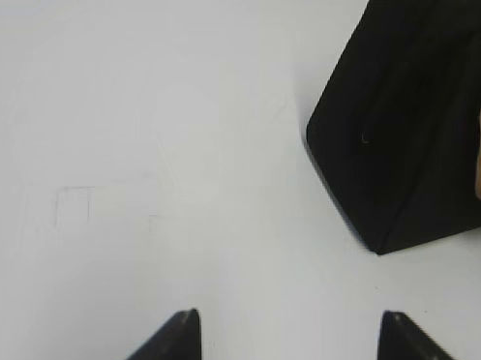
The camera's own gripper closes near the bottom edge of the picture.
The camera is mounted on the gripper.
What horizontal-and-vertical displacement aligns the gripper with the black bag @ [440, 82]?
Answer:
right 99 mm, up 46 mm
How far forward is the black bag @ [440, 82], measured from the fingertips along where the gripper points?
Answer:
223 mm
